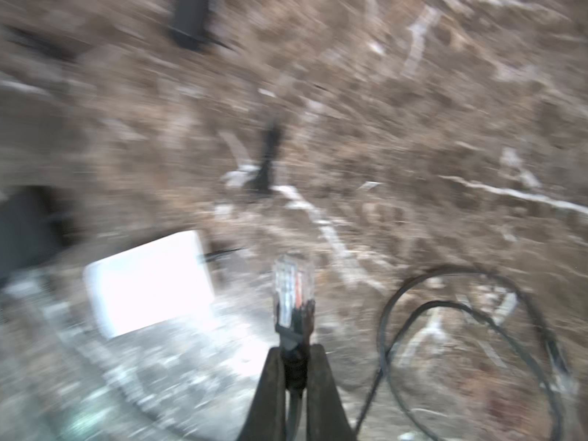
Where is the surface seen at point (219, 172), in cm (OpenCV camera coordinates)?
(-7.7, -4.6, 25.8)

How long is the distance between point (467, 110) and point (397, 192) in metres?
0.102

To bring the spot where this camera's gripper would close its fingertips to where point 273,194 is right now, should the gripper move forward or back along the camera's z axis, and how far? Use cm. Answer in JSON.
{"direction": "forward", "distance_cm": 16.0}

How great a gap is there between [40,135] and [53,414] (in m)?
0.285

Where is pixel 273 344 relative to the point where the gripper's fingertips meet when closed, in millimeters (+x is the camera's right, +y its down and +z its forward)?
(-21, 70, 161)

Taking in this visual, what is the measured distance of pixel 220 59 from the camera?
25.7 cm

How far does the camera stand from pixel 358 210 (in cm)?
24.9

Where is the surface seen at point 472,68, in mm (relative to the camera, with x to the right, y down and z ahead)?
(176, -141, 240)

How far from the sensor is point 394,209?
247 mm

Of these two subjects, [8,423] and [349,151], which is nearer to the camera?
[349,151]

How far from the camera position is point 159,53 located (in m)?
0.262

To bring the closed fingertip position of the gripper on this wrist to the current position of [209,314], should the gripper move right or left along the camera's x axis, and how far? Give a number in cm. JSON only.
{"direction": "left", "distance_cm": 8.9}

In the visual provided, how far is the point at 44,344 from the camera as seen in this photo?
27.3 centimetres

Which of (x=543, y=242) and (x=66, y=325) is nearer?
(x=543, y=242)

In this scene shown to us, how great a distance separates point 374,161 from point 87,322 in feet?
1.127

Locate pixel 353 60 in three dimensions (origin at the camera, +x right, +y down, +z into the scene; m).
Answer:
(0.060, -0.152, 0.248)

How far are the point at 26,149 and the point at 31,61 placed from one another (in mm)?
89

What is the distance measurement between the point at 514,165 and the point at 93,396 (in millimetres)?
490

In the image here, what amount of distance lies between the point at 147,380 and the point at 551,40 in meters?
0.520

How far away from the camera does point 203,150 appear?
0.259m

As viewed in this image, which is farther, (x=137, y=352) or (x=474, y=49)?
(x=137, y=352)

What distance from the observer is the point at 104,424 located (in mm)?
270

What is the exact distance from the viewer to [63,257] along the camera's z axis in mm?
271

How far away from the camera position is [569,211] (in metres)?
0.235

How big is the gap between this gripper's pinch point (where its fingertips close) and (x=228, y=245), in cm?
17.9
